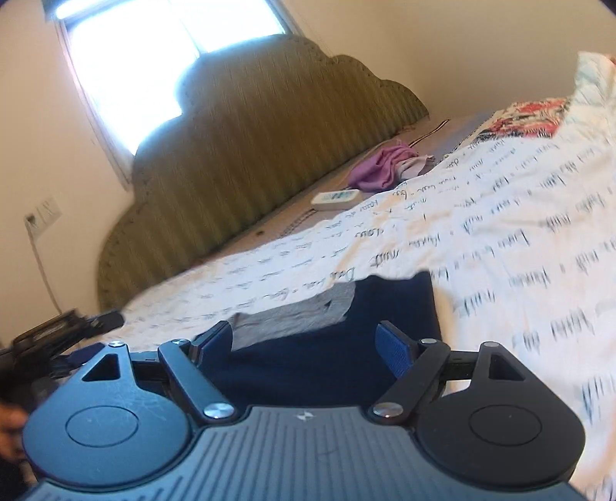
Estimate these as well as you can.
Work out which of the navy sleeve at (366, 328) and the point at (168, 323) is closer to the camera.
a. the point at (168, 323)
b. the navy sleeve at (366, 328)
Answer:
b.
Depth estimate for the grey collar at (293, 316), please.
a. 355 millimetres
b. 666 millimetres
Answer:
a.
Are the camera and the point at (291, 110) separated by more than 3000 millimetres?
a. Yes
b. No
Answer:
b.
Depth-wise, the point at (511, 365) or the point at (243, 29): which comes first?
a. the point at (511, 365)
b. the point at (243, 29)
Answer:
a.
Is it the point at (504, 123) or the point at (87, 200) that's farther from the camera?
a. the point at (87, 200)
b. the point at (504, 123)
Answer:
a.
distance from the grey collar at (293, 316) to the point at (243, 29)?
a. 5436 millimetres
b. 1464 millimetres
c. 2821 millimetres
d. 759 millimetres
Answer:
b.
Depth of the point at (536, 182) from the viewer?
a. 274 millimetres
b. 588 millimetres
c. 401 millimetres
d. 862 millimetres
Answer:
a.
